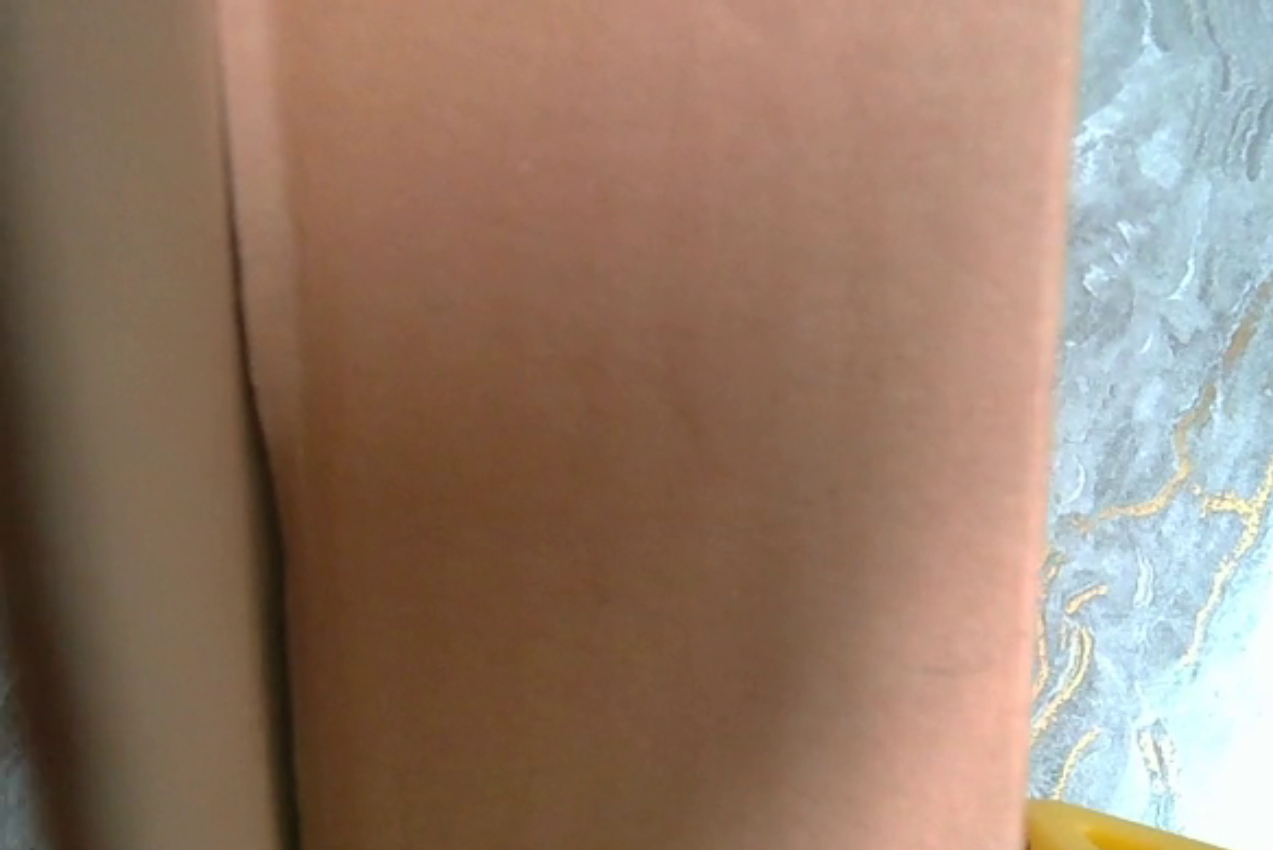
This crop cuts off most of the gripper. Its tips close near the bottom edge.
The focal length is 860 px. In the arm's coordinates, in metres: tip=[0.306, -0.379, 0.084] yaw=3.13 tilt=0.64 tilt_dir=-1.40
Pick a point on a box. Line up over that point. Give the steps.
Box: at (656, 547)
Going straight down, the gripper lands at: (721, 848)
Offset right in the picture ≈ 0.002 m
Offset up in the picture ≈ 0.026 m
Picture right, in the arm's axes = (cos(yaw), sin(yaw)) = (cos(3.13), sin(3.13)) = (-1.000, 0.012)
Picture up, in the arm's axes = (-sin(yaw), cos(yaw)) = (-0.012, -1.000)
Move = offset right · picture right + offset up · picture up = 0.002 · (-1.000, 0.012) + 0.026 · (-0.012, -1.000) = (-0.002, -0.026) m
Goal = tip + move = (0.306, -0.379) + (-0.002, -0.026) = (0.304, -0.405) m
Distance to move = √((-0.002)² + (-0.026)²) = 0.026 m
Lined up before the move (within 0.02 m)? 0.026 ≥ 0.02, so no
